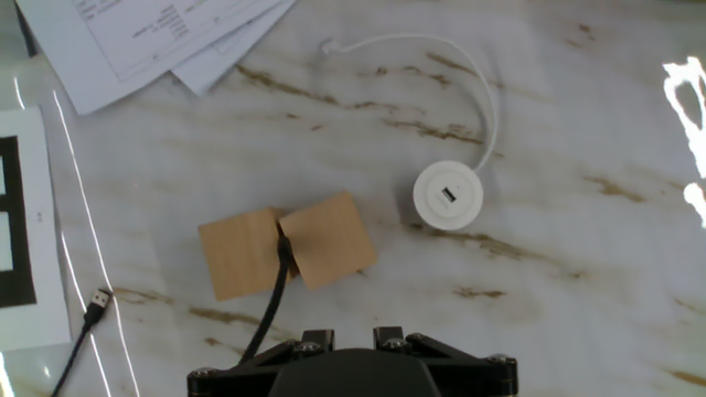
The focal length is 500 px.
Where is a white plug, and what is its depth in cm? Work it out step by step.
Location: (447, 185)
Endpoints: (414, 195), (482, 195)
Apparent size = 482 - 414 = 68 px
Actual size ≈ 5.8 cm
Distance = focal length * actual size / apparent size = 500 * 5.8 / 68 = 42.6 cm
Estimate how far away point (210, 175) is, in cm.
44.9
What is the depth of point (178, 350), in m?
0.446
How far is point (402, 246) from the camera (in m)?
0.445
